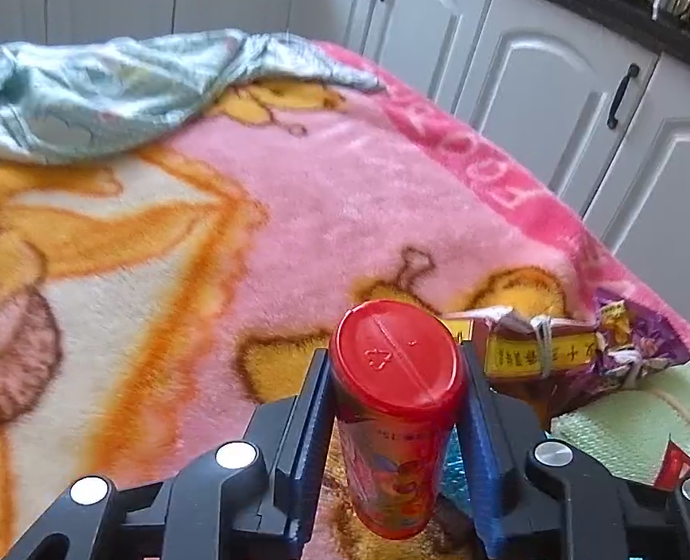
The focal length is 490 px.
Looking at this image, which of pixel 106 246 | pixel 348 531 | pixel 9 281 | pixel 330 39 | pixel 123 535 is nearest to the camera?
pixel 123 535

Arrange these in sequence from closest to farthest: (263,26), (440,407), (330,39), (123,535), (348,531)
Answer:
(123,535)
(440,407)
(348,531)
(330,39)
(263,26)

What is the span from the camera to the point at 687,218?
680mm

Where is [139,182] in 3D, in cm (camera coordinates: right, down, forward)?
(-13.9, -6.3, 30.4)

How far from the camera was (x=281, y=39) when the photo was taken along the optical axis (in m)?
0.58

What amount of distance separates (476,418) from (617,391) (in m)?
0.16

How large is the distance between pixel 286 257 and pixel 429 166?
0.18 metres

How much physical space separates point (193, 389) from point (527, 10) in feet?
3.11

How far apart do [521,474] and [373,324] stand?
0.05 meters

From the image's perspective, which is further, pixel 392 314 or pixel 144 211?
pixel 144 211

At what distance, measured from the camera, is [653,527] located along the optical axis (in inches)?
2.38

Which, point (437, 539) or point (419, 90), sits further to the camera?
point (419, 90)

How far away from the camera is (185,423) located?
0.19 meters

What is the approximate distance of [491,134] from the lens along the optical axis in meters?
1.00

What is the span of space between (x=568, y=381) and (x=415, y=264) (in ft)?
0.41

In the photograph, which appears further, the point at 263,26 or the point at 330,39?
the point at 263,26

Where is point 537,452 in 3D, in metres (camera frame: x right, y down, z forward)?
(0.033, 0.031, 0.078)

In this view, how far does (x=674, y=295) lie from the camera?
0.74 m

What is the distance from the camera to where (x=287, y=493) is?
0.08 meters

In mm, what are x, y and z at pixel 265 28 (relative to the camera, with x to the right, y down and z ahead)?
(-288, -856, 1506)

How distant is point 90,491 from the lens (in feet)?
0.23

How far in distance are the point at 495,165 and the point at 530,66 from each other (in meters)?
0.60

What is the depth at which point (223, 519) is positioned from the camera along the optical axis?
67 mm
